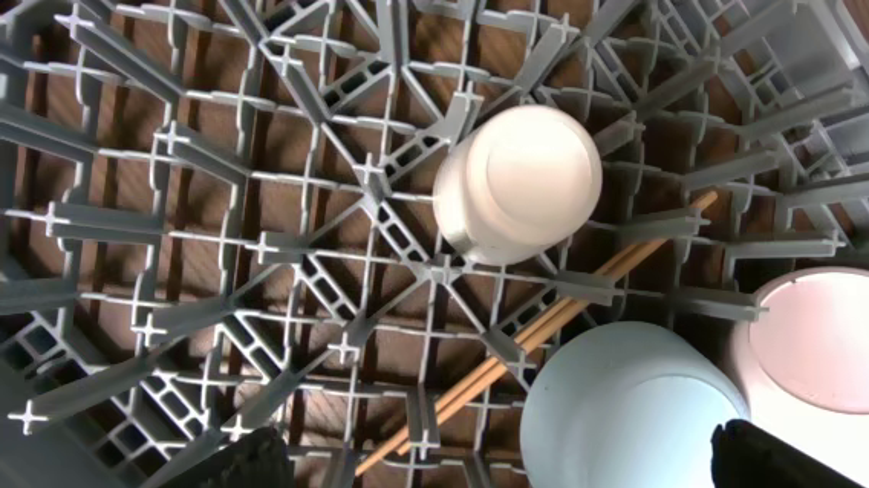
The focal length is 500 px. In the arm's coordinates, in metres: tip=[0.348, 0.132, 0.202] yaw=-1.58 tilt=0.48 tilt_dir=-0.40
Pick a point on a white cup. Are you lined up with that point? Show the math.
White cup: at (517, 181)
Spot straight below the gripper: (424, 328)
Error right in the image ≈ 0.031 m
Error up in the image ≈ 0.070 m
Image right, in the arm's axes = (cos(yaw), sin(yaw)) = (cos(-1.58), sin(-1.58)) = (-0.009, -1.000)
Image up, in the arm's axes = (-sin(yaw), cos(yaw)) = (1.000, -0.009)
Move = error right * image right + error up * image up = 0.031 * (-0.009, -1.000) + 0.070 * (1.000, -0.009) = (0.070, -0.032) m
Goal = tip + move = (0.348, 0.132) + (0.070, -0.032) = (0.418, 0.100) m
Length of the move = sqrt(0.070^2 + (-0.032)^2) = 0.077 m
Lined up (within 0.02 m)? 0.077 >= 0.02, so no
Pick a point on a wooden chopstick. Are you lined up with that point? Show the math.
Wooden chopstick: at (566, 308)
Spot straight below the gripper: (424, 328)
Error right in the image ≈ 0.082 m
Error up in the image ≈ 0.013 m
Image right, in the arm's axes = (cos(yaw), sin(yaw)) = (cos(-1.58), sin(-1.58)) = (-0.009, -1.000)
Image up, in the arm's axes = (-sin(yaw), cos(yaw)) = (1.000, -0.009)
Move = error right * image right + error up * image up = 0.082 * (-0.009, -1.000) + 0.013 * (1.000, -0.009) = (0.012, -0.082) m
Goal = tip + move = (0.348, 0.132) + (0.012, -0.082) = (0.360, 0.050) m
Length of the move = sqrt(0.012^2 + (-0.082)^2) = 0.083 m
Lined up (within 0.02 m)? 0.083 >= 0.02, so no
